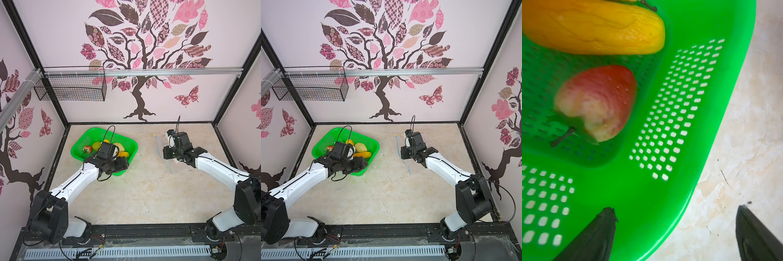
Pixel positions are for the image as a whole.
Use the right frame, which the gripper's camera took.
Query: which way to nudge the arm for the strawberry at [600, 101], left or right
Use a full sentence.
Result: From the hand's current position, the strawberry at [600, 101] is to the left.
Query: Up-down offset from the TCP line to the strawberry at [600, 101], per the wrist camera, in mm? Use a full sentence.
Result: In the wrist camera image, the vertical offset of the strawberry at [600, 101] from the gripper's pointing line is 45 millimetres up.
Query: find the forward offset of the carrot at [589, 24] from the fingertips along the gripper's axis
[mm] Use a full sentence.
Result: In the pointing direction, the distance still to close between the jaws and the carrot at [589, 24] is 89 millimetres.
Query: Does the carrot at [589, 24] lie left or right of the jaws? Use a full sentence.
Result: The carrot at [589, 24] lies to the gripper's left.
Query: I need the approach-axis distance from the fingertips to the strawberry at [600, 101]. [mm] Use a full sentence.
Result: The fingertips would come level with the strawberry at [600, 101] after a forward move of 61 millimetres.
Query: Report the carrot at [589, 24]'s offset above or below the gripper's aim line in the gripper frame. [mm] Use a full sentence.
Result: To bring the jaws onto the carrot at [589, 24] vertically in the wrist view, the gripper should travel 97 millimetres up.
